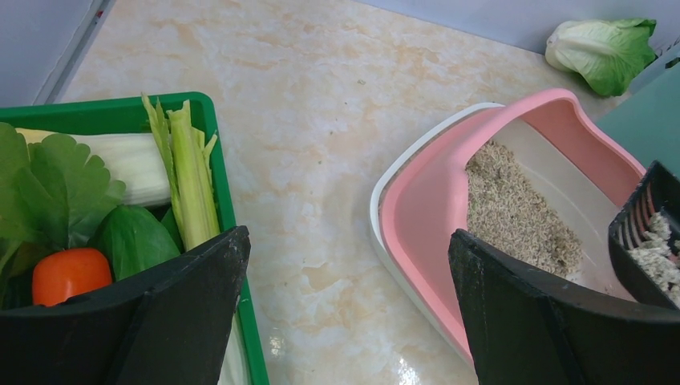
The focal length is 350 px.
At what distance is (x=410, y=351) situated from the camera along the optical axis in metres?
0.37

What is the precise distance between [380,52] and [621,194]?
0.37m

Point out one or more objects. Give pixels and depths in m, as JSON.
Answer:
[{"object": "green plastic tray", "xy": [216, 160], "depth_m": 0.344}]

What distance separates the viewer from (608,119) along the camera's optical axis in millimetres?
453

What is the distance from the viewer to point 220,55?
47.0cm

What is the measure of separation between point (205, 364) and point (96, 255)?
21.0 centimetres

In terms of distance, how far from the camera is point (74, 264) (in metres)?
0.24

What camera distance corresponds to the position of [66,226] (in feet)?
0.84

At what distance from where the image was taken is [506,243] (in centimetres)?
43.7

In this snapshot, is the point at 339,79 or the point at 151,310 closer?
the point at 151,310

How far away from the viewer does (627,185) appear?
14.96 inches

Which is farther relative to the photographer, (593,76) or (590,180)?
(593,76)

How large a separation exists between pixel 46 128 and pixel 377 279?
1.206ft

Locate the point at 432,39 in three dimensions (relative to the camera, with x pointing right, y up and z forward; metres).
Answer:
(0.147, 0.258, 0.582)

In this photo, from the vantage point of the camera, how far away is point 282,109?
0.46m

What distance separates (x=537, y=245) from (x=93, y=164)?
49.6 cm

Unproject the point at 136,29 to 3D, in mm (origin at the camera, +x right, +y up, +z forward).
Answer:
(-278, 217, 456)

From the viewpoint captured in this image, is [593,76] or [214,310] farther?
[593,76]
